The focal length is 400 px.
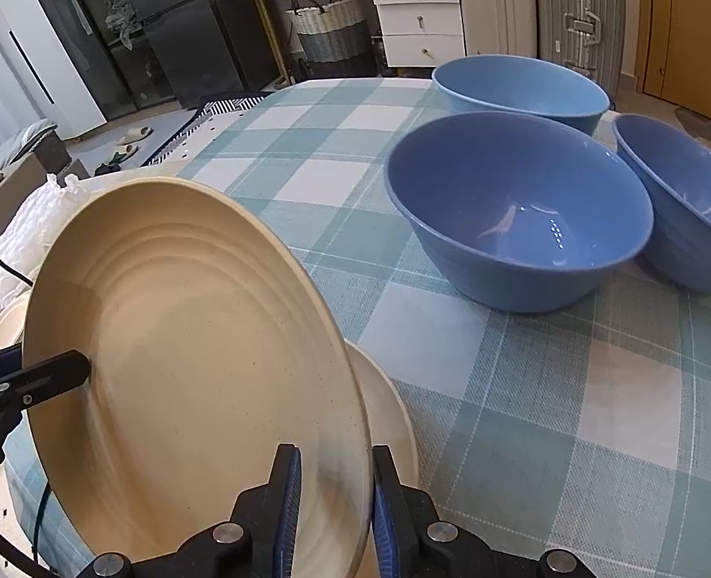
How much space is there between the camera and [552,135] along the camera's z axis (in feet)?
0.972

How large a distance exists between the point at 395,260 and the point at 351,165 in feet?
0.540

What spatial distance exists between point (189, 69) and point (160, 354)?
9.939 ft

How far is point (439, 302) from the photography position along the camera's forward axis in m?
0.296

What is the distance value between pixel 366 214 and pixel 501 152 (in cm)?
14.2

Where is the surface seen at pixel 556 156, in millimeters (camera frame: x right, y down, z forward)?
(174, -122, 299)

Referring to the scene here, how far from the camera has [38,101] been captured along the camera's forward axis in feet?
9.499

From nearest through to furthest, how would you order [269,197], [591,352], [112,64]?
[591,352] → [269,197] → [112,64]

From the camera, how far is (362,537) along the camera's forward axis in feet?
0.310

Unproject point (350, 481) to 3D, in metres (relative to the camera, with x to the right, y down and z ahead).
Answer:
(-0.001, 0.055, 0.104)

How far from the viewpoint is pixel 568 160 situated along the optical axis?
291 millimetres

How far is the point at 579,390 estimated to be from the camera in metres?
0.240

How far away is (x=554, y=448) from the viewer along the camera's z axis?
21.8cm

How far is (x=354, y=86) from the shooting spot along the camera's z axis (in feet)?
2.027

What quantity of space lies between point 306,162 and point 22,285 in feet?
2.275

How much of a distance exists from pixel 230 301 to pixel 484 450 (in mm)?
181

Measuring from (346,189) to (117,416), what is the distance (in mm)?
312

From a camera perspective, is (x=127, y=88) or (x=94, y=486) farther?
(x=127, y=88)

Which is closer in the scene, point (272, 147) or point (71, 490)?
point (71, 490)

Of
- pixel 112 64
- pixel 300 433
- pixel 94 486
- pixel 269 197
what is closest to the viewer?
pixel 300 433

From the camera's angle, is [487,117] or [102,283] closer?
[102,283]

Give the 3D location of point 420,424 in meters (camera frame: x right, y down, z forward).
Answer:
(0.044, 0.087, 0.244)

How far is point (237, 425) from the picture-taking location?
15.0cm
